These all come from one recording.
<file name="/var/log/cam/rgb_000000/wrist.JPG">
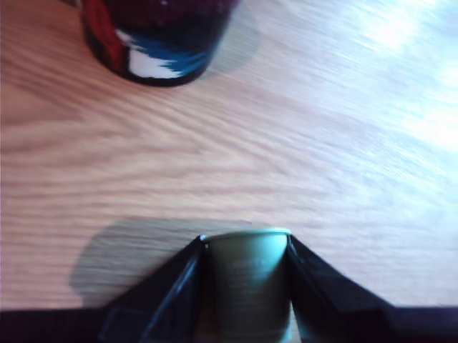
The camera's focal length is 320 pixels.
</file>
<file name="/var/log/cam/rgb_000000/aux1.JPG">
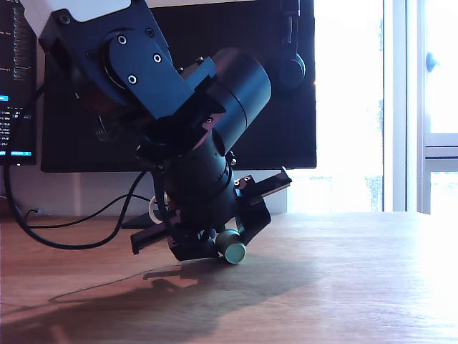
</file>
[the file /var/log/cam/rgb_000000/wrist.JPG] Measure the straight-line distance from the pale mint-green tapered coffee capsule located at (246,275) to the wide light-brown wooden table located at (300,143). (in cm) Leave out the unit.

9.3

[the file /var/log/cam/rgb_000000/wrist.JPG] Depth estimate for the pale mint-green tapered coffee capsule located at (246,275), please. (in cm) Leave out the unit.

10.5

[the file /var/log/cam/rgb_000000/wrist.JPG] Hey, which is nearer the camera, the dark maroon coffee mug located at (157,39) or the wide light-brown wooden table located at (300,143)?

dark maroon coffee mug

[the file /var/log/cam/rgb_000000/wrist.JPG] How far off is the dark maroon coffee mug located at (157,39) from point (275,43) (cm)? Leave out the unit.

9.9

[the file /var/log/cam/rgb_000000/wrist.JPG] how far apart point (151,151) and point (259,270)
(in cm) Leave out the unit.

7.2

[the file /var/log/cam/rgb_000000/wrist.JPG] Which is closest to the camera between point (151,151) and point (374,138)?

point (151,151)

